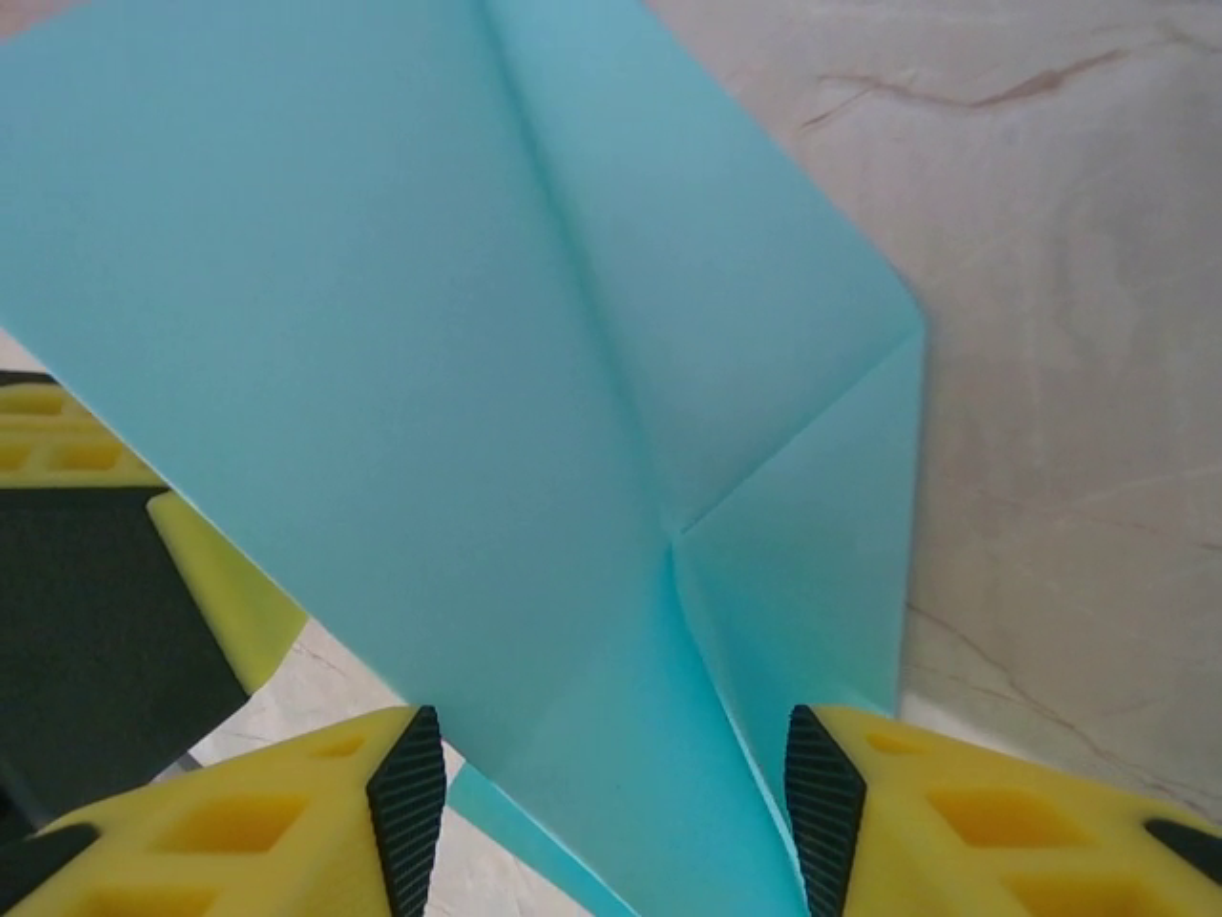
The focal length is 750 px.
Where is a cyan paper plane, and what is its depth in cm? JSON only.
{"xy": [478, 383], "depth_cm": 10.4}
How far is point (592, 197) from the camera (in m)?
0.105
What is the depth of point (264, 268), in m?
0.091
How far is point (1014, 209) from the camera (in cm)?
7.9
